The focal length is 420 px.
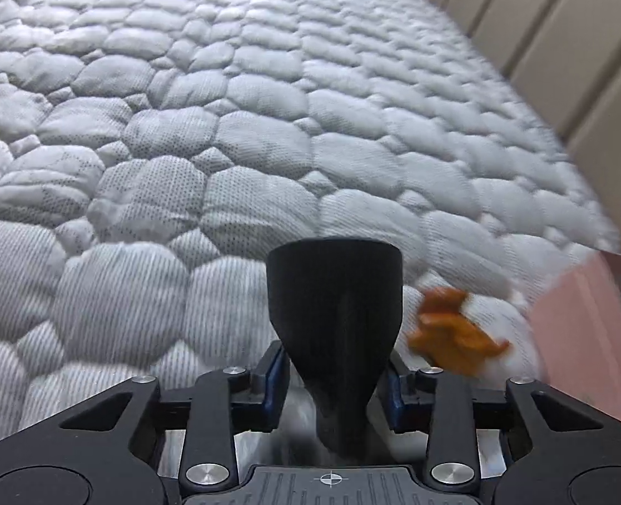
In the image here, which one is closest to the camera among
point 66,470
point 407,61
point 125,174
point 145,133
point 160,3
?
point 66,470

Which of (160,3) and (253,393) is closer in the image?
(253,393)

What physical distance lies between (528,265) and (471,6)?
70.1cm

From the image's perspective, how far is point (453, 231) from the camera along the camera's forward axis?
0.923ft

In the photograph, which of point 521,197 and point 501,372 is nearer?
point 501,372

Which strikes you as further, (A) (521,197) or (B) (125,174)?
(A) (521,197)

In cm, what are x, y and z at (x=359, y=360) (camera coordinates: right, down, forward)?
(1.4, 3.0, 11.3)

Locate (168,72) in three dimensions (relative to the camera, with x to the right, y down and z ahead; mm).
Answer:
(-129, -161, 335)

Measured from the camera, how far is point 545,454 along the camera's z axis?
0.06m

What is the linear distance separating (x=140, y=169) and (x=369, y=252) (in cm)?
18.8

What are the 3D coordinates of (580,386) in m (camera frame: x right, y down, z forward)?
(0.147, 0.074, 0.185)

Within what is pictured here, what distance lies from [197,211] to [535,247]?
0.26 metres

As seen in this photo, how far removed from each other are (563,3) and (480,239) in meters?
0.48

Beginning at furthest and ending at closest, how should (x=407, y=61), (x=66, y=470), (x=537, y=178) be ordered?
(x=407, y=61) > (x=537, y=178) > (x=66, y=470)

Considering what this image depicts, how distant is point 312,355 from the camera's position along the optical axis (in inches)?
4.47

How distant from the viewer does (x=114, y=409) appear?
0.253ft

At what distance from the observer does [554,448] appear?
59 mm

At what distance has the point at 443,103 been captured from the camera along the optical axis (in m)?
0.44

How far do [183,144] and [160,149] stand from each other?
0.63 inches

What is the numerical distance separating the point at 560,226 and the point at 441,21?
2.053 ft

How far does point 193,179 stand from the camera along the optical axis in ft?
0.81

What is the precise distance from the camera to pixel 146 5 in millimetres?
433

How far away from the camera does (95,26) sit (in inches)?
14.48
